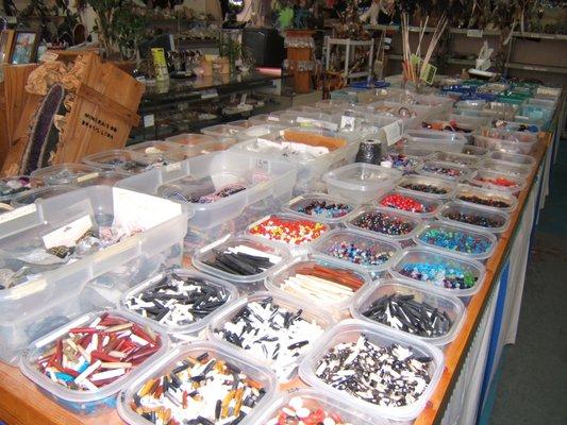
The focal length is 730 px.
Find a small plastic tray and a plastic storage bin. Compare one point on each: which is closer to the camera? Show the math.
Small plastic tray: at (82, 396), depth ≈ 94.8 cm
Plastic storage bin: at (217, 179), depth ≈ 154.5 cm
Depths: 94.8 < 154.5
Closer: small plastic tray
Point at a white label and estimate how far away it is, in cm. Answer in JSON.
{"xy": [68, 233], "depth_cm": 124.0}
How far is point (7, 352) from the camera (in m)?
1.022
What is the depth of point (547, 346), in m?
1.859
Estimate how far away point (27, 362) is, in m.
0.992
